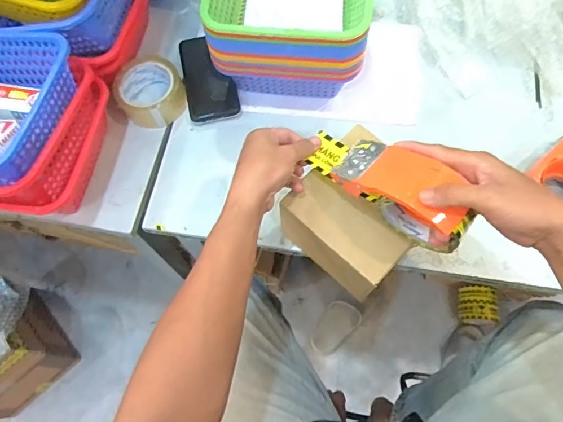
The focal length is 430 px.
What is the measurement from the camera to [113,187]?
0.663 meters

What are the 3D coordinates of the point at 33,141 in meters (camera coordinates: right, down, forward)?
(-0.303, -0.085, 0.531)

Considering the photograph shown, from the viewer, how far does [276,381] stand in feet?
1.965

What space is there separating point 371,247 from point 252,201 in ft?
0.510

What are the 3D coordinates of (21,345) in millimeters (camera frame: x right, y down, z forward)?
(-606, 314, 1012)

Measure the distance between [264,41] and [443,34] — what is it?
1.113 feet

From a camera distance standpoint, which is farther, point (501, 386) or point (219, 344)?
point (501, 386)

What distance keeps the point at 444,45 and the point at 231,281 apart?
546 mm

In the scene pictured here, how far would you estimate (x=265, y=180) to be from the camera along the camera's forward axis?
1.521 ft

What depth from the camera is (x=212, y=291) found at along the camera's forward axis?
395mm

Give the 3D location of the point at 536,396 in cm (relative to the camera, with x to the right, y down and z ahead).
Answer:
(32.4, 23.7, 55.2)

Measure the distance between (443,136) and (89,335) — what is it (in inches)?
44.75

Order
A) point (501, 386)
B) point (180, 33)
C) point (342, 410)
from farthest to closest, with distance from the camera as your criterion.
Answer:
1. point (342, 410)
2. point (180, 33)
3. point (501, 386)

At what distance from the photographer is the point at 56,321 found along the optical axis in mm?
1284

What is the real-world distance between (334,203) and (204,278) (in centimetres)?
19.7

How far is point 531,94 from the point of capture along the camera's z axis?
2.271 feet

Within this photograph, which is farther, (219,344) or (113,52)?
(113,52)

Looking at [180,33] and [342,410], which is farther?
[342,410]

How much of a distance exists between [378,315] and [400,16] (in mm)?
842

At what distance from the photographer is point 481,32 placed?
67.4cm

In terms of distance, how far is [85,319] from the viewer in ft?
4.265

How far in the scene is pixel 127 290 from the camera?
4.261ft

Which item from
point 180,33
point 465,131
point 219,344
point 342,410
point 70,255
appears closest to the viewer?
point 219,344
